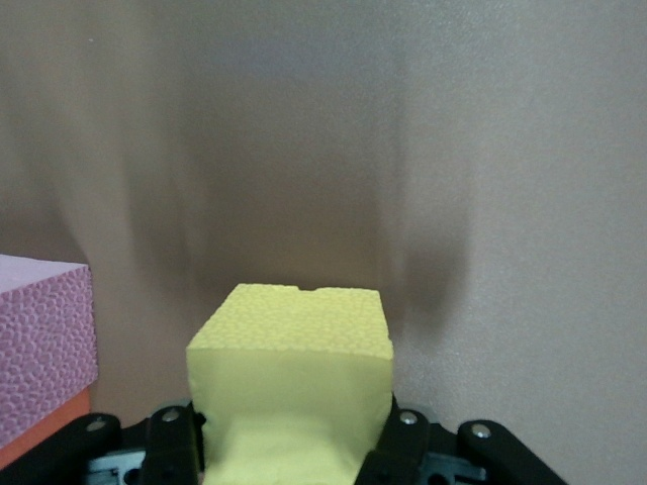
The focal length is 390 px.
How far does the camera sit from the point at (30, 395)? Answer: The point at (30, 395) is at a depth of 15.7 cm.
For the point at (58, 239) and the yellow block at pixel (293, 349), which is farther from the camera? Answer: When the point at (58, 239) and the yellow block at pixel (293, 349) are compared by camera distance, the farther is the point at (58, 239).
Work out how far the point at (58, 239) is from the yellow block at pixel (293, 349). Answer: Measured in 3D, the distance from the point at (58, 239) to the yellow block at pixel (293, 349) is 14.4 cm.
depth of the point at (178, 164) Answer: As far as I can tell, the point at (178, 164) is 16.8 cm from the camera.
the point at (500, 347) further than 32 cm from cam
True or false? Answer: false
Pick the nearer of the point at (148, 234) and the point at (370, 412). Answer: Comparing how far the point at (148, 234) and the point at (370, 412) are from the camera, the nearer is the point at (370, 412).
The point at (77, 449) and the point at (30, 395): distance? Answer: The 3D distance between the point at (77, 449) and the point at (30, 395) comes to 8.3 cm.
